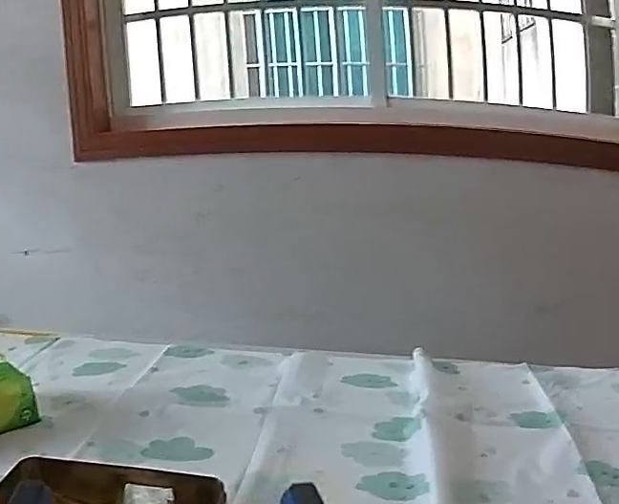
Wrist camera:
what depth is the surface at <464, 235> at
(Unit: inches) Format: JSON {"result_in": 54.1}
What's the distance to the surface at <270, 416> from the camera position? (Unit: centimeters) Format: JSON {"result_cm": 60.6}
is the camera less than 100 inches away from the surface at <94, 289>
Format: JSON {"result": true}
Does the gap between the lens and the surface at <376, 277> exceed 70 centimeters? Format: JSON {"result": true}
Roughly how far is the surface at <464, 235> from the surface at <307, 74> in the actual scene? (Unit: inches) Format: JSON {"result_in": 23.5}
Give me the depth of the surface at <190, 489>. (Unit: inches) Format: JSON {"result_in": 16.4}
